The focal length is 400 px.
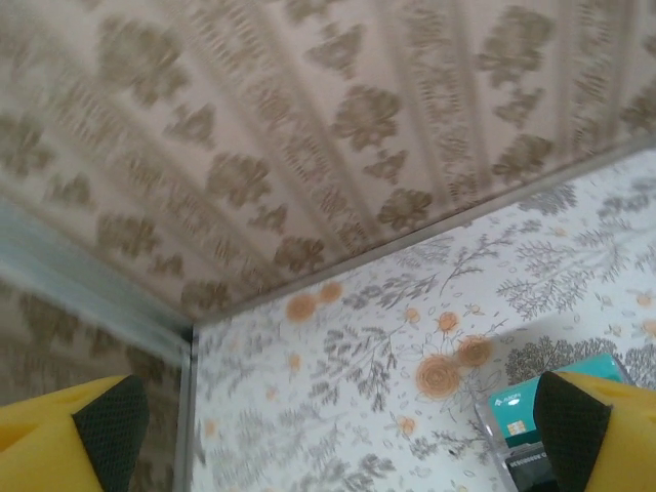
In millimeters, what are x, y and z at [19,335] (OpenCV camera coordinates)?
(-296, 85, 376)

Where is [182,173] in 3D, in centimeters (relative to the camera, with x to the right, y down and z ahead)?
(-14.5, -7.1, 38.8)

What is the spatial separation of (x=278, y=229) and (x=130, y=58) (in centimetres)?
22.3

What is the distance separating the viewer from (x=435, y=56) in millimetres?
343

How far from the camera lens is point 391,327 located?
16.55 inches

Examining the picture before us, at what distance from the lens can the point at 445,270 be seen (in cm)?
43.3

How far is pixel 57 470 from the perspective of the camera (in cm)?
6.6

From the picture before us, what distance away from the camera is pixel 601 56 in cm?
36.7

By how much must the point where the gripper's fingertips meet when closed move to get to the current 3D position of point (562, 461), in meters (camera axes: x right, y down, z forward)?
(0.047, 0.011, -0.010)

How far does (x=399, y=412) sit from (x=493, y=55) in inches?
13.09

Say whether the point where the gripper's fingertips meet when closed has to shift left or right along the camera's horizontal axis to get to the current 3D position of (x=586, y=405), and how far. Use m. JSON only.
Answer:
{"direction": "right", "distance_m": 0.047}

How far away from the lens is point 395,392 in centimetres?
38.0

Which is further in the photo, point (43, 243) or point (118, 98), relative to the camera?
point (43, 243)

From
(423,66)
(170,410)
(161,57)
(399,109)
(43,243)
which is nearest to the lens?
(161,57)

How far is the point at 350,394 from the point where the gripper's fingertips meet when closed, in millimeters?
324

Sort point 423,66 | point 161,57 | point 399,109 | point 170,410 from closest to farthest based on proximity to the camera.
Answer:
1. point 161,57
2. point 423,66
3. point 399,109
4. point 170,410

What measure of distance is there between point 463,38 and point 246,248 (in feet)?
1.030

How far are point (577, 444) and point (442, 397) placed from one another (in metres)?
0.302

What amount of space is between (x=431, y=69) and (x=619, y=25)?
0.170 metres

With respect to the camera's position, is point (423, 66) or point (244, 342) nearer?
point (423, 66)

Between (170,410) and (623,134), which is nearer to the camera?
(623,134)

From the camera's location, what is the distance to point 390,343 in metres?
0.410

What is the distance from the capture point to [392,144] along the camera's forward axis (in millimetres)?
403

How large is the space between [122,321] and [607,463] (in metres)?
0.511

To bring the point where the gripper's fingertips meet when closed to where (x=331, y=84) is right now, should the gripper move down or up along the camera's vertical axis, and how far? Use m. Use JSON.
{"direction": "up", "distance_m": 0.175}

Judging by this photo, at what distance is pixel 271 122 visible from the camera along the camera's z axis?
14.30 inches

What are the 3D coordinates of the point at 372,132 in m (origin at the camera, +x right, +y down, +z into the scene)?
(0.040, -0.111, 0.389)
